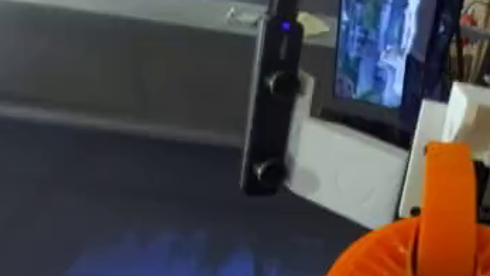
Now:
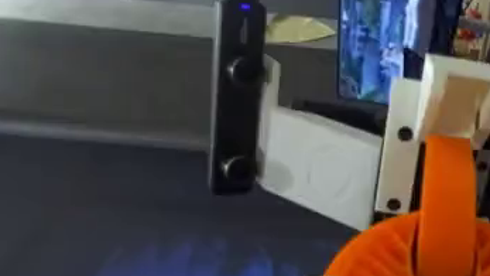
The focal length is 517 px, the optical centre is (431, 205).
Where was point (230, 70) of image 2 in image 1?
[270, 83]
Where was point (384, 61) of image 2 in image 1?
[381, 63]
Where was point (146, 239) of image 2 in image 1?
[130, 228]
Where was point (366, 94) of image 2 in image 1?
[361, 94]
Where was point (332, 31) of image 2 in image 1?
[327, 28]
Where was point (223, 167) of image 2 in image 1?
[256, 170]
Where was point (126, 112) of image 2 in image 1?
[115, 99]
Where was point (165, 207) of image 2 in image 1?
[151, 196]
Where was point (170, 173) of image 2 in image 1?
[157, 162]
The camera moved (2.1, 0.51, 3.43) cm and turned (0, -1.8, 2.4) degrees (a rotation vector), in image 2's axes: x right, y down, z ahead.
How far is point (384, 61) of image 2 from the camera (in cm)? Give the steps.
In image 1: (381, 63)
Lens distortion: small
Corrected for the turn = (381, 63) rotated by (0, 1.8, -2.4) degrees = (391, 65)
Parallax in x = 391 − 384 = 7 px, too small to triangulate
Estimated depth ≈ 164.6 cm
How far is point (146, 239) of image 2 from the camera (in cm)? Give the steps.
In image 1: (130, 228)
Lens distortion: small
Corrected for the turn = (130, 228) rotated by (0, 1.8, -2.4) degrees = (153, 240)
Parallax in x = 153 − 146 = 7 px, too small to triangulate
Estimated depth ≈ 280.7 cm
